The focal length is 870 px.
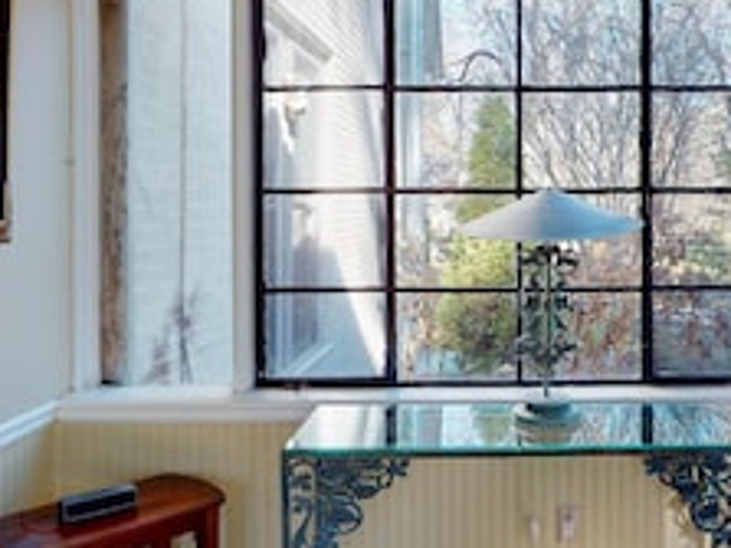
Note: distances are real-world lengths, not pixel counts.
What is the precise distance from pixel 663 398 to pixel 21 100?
2.40 meters

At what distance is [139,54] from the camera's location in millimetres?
3379

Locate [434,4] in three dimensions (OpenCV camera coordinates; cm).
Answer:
(28, -99, 325)

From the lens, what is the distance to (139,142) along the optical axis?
3374 mm

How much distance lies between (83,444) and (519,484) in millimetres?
1546

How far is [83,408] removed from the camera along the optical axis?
10.6ft

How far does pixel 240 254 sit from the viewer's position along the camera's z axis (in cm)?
325

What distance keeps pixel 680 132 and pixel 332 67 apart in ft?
4.31

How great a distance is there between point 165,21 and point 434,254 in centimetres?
130

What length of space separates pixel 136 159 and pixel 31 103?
1.35 ft

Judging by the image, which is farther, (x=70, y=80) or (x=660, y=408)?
(x=70, y=80)

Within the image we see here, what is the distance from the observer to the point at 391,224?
3.26m

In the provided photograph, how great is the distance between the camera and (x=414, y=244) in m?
3.26

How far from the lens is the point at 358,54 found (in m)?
3.29

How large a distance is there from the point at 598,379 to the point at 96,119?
6.75 ft

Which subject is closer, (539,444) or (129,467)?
(539,444)

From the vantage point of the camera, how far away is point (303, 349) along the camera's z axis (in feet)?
10.9

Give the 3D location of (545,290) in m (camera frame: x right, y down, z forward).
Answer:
(0.62, 0.06, 2.88)

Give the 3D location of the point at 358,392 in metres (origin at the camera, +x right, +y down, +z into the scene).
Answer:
(0.00, 0.44, 3.24)

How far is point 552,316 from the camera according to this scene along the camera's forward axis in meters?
2.84
